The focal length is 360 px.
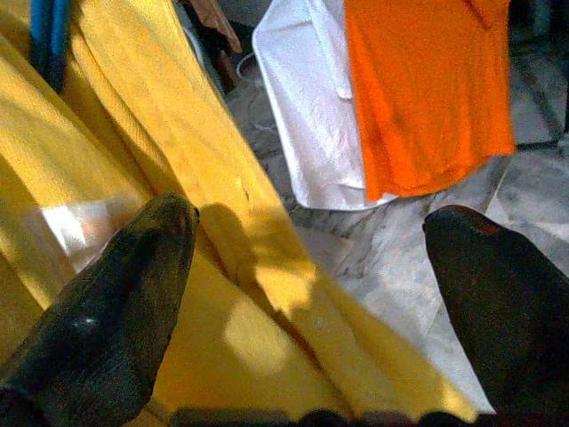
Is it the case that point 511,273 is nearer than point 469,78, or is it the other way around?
point 511,273

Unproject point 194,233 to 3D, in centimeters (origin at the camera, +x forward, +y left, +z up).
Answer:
(9.9, 2.5, -0.7)

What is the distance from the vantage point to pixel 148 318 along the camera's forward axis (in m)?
0.070

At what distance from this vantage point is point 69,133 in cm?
10.8

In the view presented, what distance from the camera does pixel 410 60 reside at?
0.648 m

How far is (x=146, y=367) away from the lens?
0.070m

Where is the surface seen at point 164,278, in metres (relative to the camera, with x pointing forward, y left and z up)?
(0.076, 0.026, -0.015)

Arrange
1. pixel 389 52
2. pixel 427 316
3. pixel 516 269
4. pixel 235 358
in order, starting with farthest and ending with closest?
1. pixel 427 316
2. pixel 389 52
3. pixel 235 358
4. pixel 516 269

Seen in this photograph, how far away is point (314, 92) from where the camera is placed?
2.485ft

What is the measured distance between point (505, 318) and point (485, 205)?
104.1 centimetres

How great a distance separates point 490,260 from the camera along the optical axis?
75 mm

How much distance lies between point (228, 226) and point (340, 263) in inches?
36.03

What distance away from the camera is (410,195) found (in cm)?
79.6

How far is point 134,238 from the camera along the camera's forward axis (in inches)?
2.85

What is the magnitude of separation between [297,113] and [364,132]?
0.540 feet

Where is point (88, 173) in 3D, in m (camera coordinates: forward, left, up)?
(0.107, 0.058, 0.010)

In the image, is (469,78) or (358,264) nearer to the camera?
(469,78)

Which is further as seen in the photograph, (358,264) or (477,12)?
(358,264)

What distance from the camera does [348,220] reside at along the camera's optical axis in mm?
1144

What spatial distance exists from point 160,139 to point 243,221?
0.147 feet

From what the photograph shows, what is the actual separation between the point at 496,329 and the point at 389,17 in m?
0.657

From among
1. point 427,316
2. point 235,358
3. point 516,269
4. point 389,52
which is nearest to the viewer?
point 516,269

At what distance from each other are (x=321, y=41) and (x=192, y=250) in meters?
0.705
